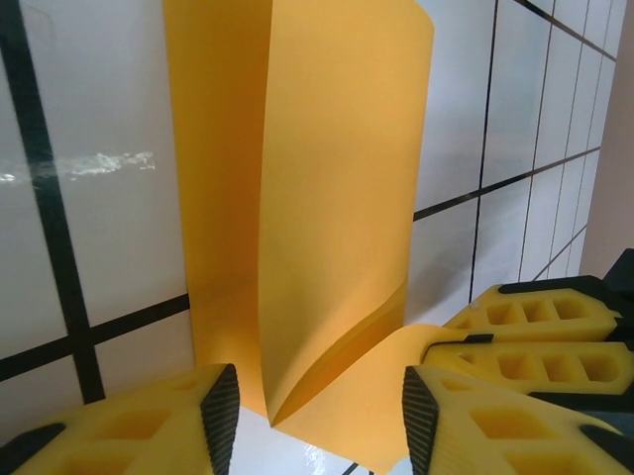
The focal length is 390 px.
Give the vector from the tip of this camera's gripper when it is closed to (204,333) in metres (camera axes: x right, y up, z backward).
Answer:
(-0.028, 0.011, -0.001)

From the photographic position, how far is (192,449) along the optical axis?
64 millimetres

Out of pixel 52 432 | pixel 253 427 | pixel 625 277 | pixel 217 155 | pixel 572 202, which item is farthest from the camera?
pixel 572 202

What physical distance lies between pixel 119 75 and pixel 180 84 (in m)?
0.012

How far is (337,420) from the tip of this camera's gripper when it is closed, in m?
0.047

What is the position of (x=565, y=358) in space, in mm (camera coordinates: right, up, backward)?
(83, -39, -128)

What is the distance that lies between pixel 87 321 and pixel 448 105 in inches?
6.21

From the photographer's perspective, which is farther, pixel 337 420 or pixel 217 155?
pixel 337 420

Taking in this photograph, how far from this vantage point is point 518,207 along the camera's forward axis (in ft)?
0.899

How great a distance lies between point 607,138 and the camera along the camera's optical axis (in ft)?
1.770

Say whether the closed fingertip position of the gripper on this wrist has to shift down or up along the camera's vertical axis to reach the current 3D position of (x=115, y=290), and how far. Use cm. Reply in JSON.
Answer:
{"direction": "up", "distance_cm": 2.4}

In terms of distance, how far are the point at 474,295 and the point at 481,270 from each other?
0.053 feet

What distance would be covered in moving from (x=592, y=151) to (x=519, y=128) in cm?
28.7

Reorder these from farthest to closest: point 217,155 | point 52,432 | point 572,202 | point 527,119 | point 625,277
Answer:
point 572,202 > point 527,119 > point 625,277 > point 217,155 > point 52,432

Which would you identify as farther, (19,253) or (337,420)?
(337,420)

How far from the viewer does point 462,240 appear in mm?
209

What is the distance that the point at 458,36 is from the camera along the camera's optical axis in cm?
16.6

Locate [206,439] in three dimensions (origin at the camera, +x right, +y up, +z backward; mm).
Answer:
(-20, -36, -71)

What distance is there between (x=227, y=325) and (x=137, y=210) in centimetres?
3.4

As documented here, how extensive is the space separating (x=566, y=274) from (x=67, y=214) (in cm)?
52.5

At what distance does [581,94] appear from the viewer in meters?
0.355

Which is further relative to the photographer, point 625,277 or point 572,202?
point 572,202

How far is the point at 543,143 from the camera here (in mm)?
292

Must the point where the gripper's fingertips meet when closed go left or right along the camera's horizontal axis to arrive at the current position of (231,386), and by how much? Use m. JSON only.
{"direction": "left", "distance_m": 0.020}

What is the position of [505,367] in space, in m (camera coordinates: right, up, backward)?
(0.066, -0.044, -0.134)

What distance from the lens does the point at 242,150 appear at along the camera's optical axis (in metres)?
0.090

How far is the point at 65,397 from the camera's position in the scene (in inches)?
2.98
